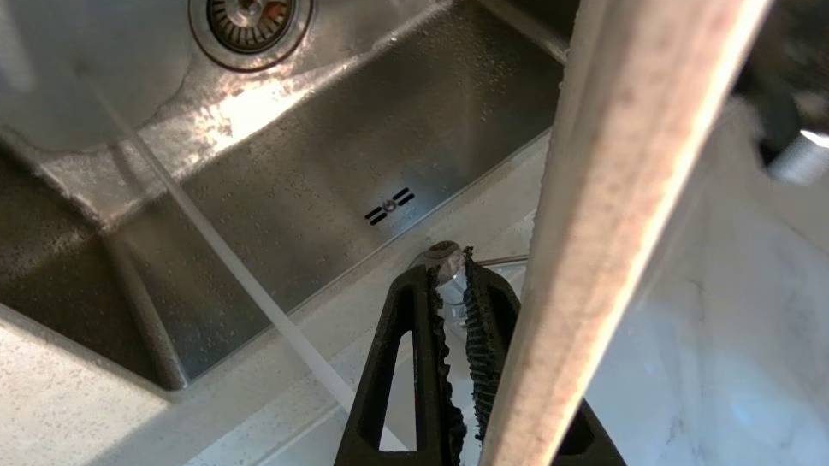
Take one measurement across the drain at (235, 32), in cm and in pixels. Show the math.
True span ≈ 10.5 cm
Endpoints: (193, 32), (304, 32)
Apparent span = 304 - 193 = 111 px
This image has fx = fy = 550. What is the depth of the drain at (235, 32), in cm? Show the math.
Distance = focal length × true span / apparent span = 550 × 10.5 / 111 = 52.0 cm
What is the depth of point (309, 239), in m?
0.519
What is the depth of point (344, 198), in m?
0.530
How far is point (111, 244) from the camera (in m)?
0.529
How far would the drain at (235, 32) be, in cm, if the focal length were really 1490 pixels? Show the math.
Distance = focal length × true span / apparent span = 1490 × 10.5 / 111 = 140.9 cm
